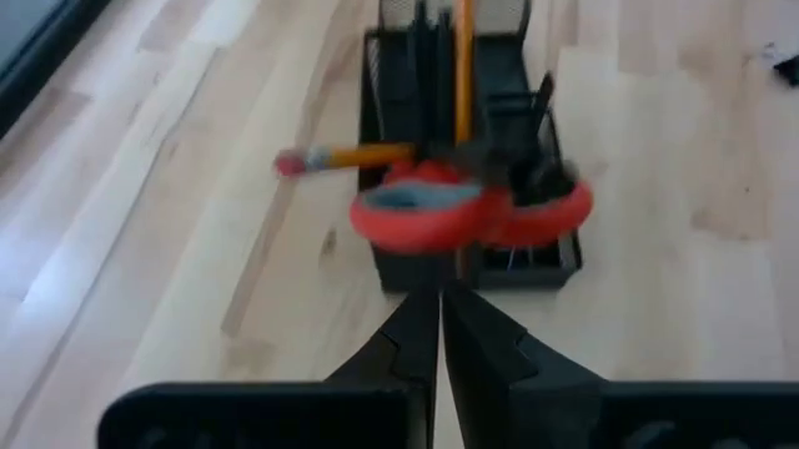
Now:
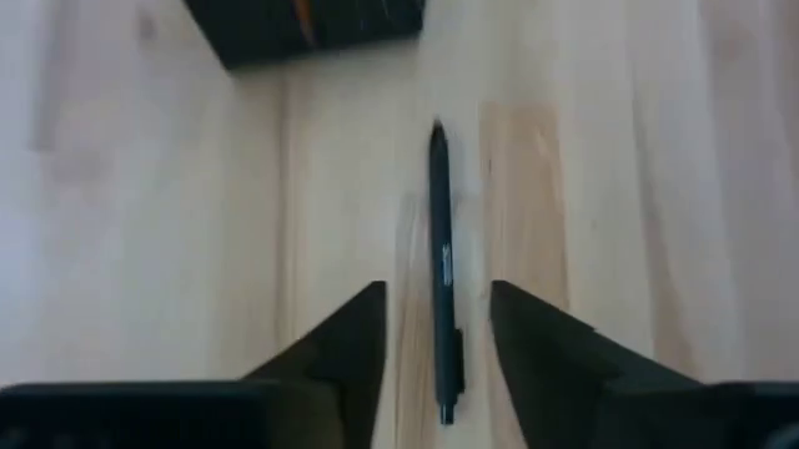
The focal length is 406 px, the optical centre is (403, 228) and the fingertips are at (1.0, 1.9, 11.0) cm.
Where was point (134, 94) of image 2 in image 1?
[306, 300]
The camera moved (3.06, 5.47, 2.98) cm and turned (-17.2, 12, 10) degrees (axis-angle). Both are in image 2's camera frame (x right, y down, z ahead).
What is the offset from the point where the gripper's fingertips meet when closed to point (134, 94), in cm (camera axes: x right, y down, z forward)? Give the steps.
Match in image 1: (306, 300)
Lens distortion: small
Without the rotation = (306, 300) rotated by (17.2, -12, -10) degrees = (216, 203)
Disparity in y = 203 - 94 = 109 px
Pixels from centre = 203 - 228 = -25 px
Depth = (focal length * move down - pixels from centre * move ahead) / disparity = (406 * 5.47 - (-25) * 2.98) / 109 = (2220.82 - (-74.5)) / 109 = 2295.32 / 109 = 21.1 cm
Right of the camera ≈ -14.2 cm
Down from the camera ≈ -7.0 cm
From the fingertips = (right, down, depth) - fingertips = (-14.2, -7.0, 21.1) - (1.0, 1.9, 11.0) = (-15.2, -8.9, 10.1) cm
If I closed now, would that point be between the fingertips? no
